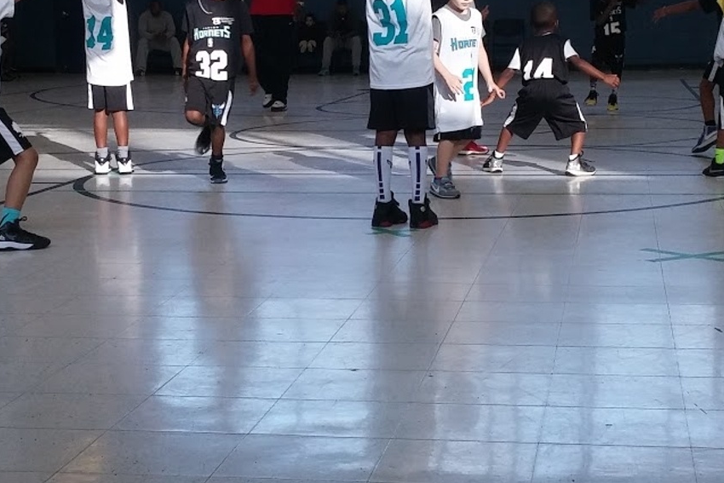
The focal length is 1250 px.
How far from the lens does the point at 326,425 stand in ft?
12.1

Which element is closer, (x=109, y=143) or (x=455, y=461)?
(x=455, y=461)

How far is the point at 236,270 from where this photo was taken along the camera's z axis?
593cm

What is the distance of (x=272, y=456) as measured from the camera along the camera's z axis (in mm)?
3424

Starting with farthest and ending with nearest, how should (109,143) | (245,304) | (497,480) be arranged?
(109,143) > (245,304) > (497,480)

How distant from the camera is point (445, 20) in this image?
783cm

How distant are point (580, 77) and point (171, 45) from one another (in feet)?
25.0

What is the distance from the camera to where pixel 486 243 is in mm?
6469

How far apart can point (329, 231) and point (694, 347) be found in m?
2.88

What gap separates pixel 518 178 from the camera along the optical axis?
8859 mm

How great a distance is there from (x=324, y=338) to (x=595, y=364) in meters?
1.04

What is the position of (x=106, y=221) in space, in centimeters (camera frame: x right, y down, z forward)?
(-149, -12, 732)

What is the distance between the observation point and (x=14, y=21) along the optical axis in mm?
24549

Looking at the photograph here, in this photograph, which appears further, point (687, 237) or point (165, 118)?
point (165, 118)

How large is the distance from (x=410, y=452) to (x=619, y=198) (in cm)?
470

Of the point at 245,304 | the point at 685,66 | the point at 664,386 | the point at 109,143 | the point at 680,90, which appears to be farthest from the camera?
the point at 685,66

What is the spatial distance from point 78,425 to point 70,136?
8901 mm

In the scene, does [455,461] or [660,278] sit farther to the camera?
[660,278]

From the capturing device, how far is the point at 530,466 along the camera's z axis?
329 centimetres

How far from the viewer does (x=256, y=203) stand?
7949 mm

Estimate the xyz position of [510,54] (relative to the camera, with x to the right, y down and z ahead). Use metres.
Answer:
(2.69, -3.38, 22.68)

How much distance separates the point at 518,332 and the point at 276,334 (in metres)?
0.92

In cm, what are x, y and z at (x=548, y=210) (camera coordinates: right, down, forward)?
(111, -18, 742)
